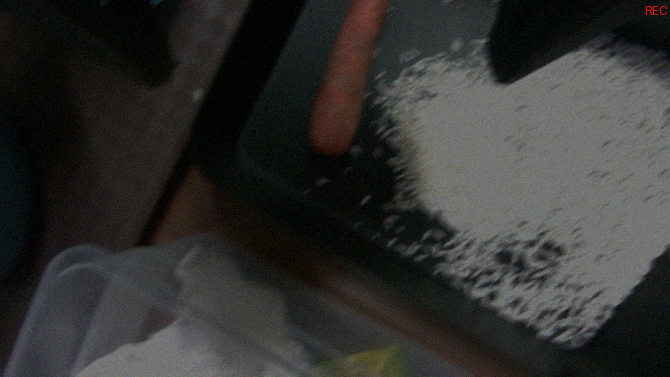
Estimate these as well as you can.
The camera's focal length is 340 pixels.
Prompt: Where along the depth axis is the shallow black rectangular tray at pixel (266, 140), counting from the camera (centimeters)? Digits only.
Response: 22.2

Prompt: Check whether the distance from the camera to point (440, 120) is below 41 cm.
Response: yes

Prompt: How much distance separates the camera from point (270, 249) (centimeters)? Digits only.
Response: 23.1

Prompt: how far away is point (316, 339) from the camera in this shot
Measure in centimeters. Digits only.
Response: 17.6

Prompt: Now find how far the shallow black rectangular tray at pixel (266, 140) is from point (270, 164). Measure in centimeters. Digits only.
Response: 1.6

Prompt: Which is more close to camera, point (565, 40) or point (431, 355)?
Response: point (565, 40)

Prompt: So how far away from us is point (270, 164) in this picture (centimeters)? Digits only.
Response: 22.3

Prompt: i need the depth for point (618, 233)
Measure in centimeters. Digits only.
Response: 19.1

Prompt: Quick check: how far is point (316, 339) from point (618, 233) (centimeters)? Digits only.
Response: 17.9

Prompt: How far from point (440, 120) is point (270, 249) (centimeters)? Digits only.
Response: 13.7

